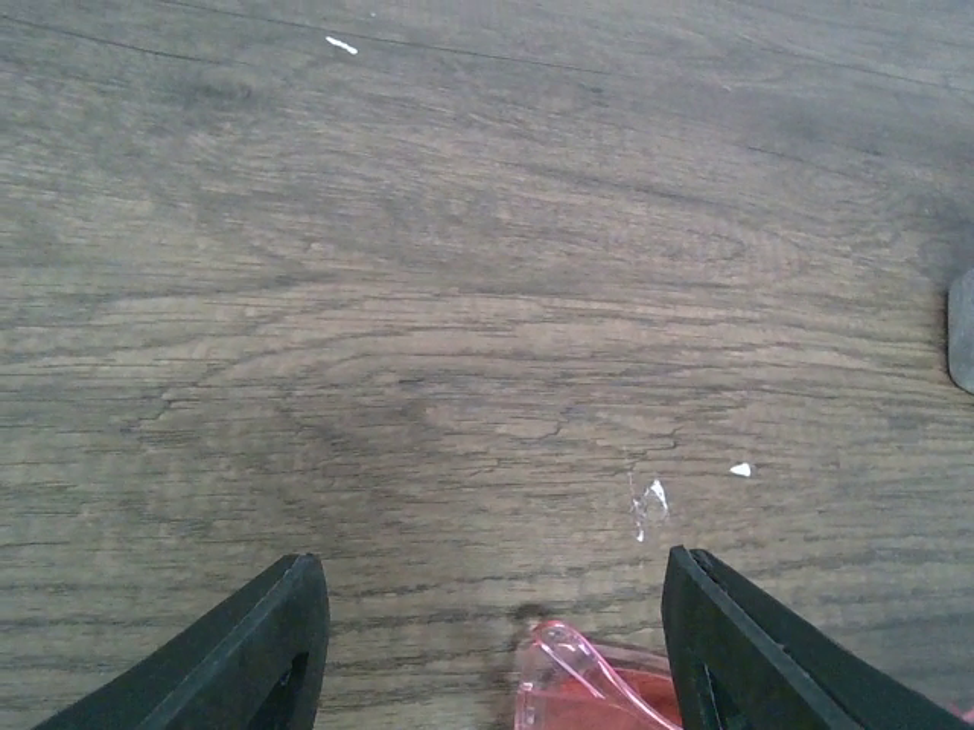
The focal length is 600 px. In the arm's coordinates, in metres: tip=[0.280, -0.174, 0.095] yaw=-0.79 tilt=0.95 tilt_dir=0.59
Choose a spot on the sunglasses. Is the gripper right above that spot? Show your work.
Sunglasses: at (586, 686)
Going straight down, the gripper lands at: (419, 630)
Offset right in the image ~ 0.050 m
Offset up in the image ~ -0.015 m
Image right, in the arm's axes = (cos(yaw), sin(yaw)) = (cos(-0.79), sin(-0.79)) = (0.704, -0.710)
Image up, in the arm's axes = (-sin(yaw), cos(yaw)) = (0.710, 0.704)
Move = offset right * image right + offset up * image up = 0.050 * (0.704, -0.710) + (-0.015) * (0.710, 0.704) = (0.025, -0.046) m
Target = tip + move = (0.280, -0.174) + (0.025, -0.046) = (0.305, -0.220) m
Length of the move = sqrt(0.025**2 + (-0.046)**2) = 0.052 m
Lined up (within 0.02 m)? 0.052 >= 0.02, so no
